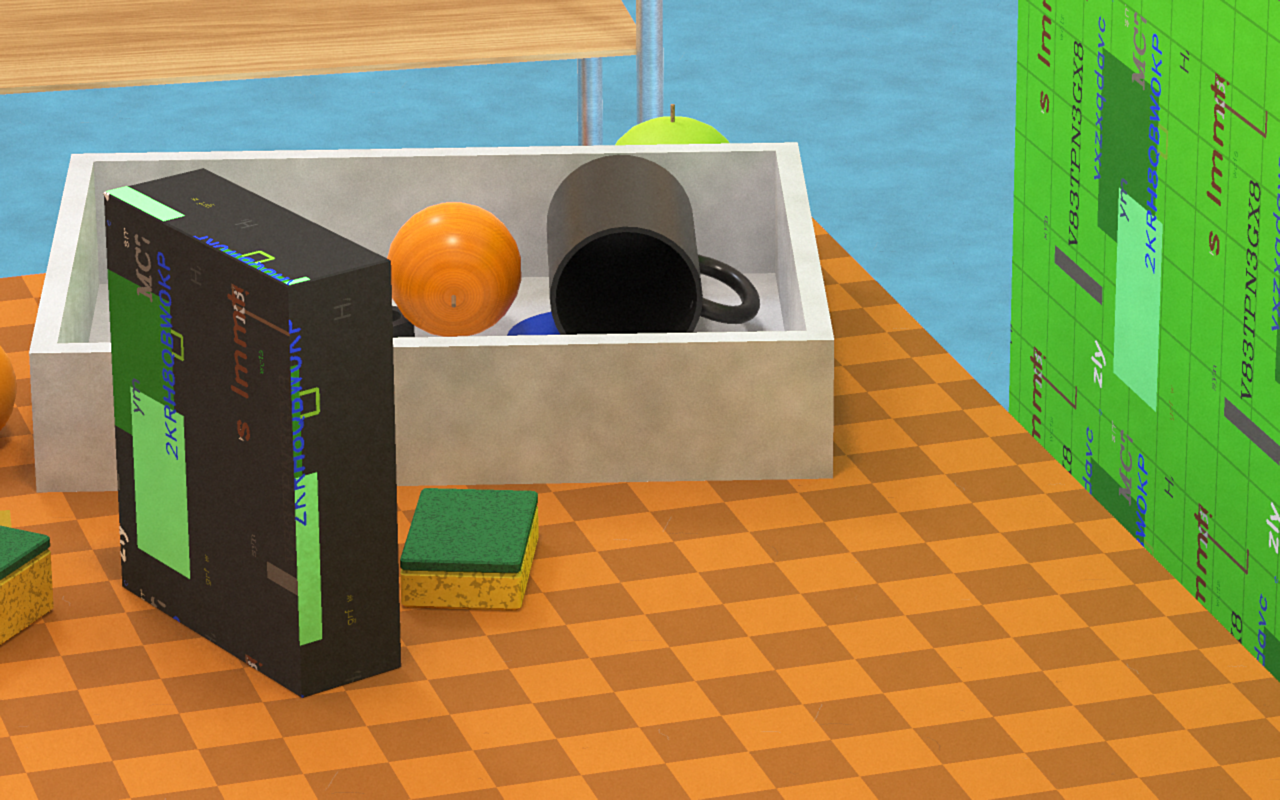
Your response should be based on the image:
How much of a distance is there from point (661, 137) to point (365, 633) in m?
0.582

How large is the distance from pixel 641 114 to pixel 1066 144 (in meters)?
1.040

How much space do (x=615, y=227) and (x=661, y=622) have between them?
320 mm

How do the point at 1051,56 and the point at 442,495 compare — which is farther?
the point at 1051,56

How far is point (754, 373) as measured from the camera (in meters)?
2.563

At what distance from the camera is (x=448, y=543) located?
2.449 metres

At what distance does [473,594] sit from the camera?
2.435 m

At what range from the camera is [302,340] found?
2287 millimetres

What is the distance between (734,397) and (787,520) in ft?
0.239

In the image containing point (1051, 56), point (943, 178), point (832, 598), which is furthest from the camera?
point (943, 178)

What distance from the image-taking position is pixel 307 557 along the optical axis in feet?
7.630

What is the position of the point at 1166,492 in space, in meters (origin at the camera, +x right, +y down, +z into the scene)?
(0.294, 0.052, 2.864)

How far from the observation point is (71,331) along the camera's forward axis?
8.688 feet

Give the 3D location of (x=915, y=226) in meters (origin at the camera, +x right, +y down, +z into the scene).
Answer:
(0.282, -0.178, 5.258)

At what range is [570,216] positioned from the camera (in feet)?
8.942

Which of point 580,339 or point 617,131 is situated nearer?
point 580,339

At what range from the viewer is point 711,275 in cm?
277.7
